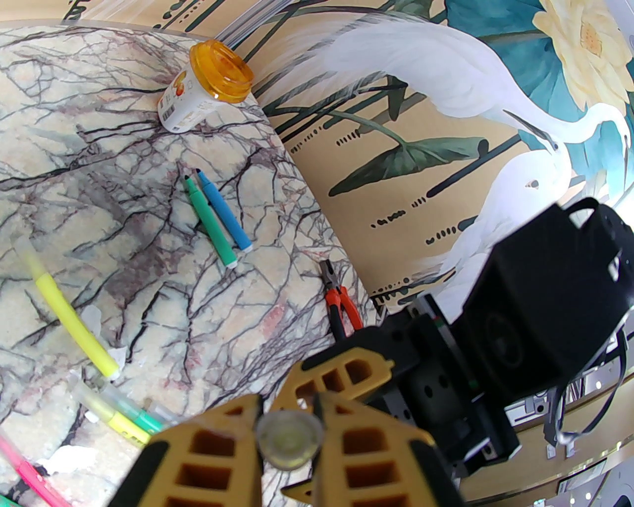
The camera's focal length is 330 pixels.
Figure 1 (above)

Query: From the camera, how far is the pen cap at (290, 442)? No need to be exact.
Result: Around 6 centimetres
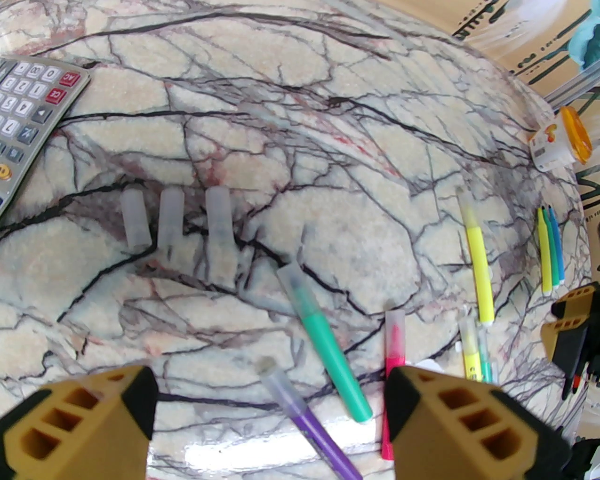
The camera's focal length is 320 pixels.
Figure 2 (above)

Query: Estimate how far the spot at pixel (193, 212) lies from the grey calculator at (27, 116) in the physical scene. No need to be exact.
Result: Around 15 centimetres
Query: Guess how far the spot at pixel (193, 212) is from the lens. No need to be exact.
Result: Around 20 centimetres
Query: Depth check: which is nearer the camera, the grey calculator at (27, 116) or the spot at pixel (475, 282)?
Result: The grey calculator at (27, 116)
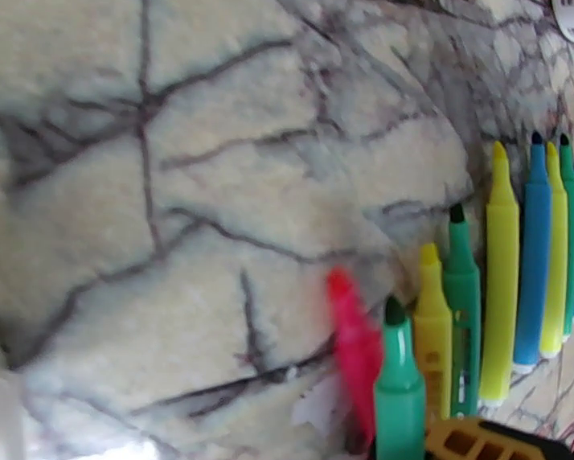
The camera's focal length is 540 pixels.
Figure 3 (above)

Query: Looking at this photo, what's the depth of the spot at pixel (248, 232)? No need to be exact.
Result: Around 14 centimetres
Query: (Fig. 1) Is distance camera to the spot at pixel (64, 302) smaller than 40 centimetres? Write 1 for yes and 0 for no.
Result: 1
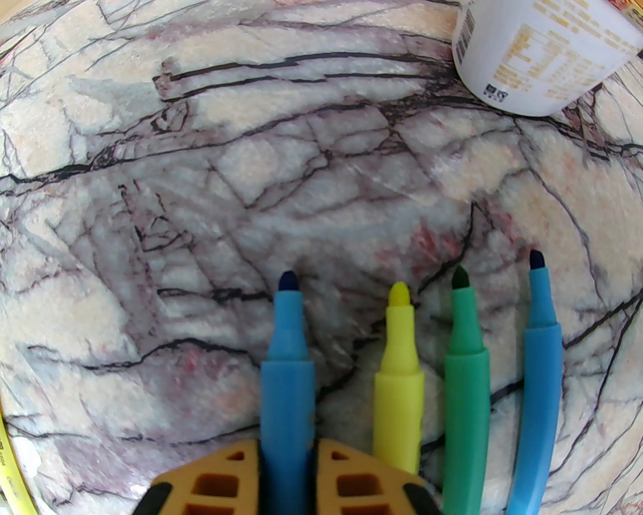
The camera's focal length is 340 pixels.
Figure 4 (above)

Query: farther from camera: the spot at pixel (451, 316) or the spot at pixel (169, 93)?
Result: The spot at pixel (169, 93)
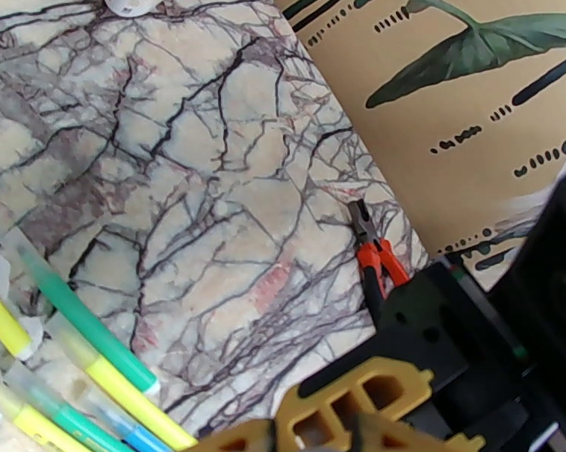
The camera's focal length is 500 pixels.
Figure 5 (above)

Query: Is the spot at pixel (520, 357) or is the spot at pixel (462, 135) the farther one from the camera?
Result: The spot at pixel (462, 135)
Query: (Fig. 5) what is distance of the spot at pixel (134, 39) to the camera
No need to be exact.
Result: Around 41 centimetres
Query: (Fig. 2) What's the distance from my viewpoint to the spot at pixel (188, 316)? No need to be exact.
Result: Around 18 centimetres
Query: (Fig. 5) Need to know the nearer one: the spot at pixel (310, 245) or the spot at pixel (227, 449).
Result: The spot at pixel (227, 449)
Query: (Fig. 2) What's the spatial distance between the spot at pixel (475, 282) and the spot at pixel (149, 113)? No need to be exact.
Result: Around 32 centimetres
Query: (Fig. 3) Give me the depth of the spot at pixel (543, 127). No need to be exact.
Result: Around 27 centimetres
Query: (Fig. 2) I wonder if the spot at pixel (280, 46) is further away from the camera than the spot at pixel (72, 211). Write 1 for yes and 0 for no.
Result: 1
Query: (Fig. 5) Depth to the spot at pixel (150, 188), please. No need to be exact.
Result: Around 37 centimetres
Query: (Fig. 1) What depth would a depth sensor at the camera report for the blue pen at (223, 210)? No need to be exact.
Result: Around 40 centimetres
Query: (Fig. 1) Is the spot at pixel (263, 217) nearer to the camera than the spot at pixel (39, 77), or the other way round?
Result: The spot at pixel (39, 77)
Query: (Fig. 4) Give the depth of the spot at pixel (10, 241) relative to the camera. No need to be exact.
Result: Around 12 centimetres
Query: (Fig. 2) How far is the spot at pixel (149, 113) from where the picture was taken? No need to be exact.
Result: Around 20 centimetres
